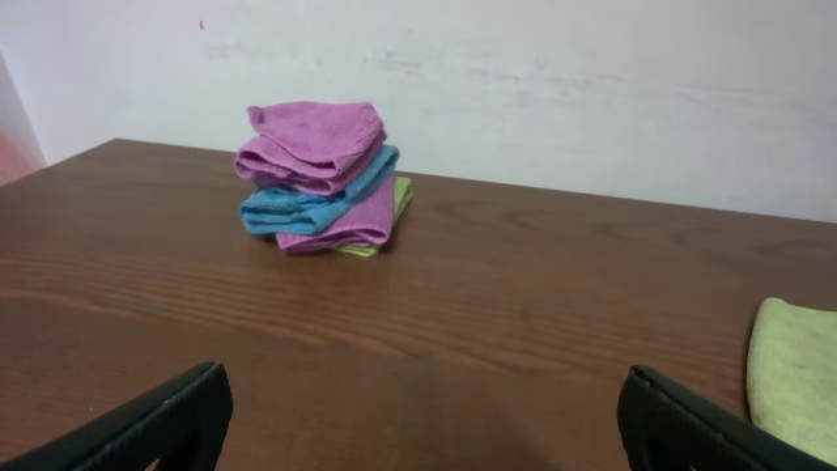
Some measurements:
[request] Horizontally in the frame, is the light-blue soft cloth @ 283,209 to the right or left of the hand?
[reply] left
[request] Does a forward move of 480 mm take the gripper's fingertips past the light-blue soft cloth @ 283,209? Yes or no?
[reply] yes
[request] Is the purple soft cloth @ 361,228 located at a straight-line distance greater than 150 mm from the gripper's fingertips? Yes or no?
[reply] yes
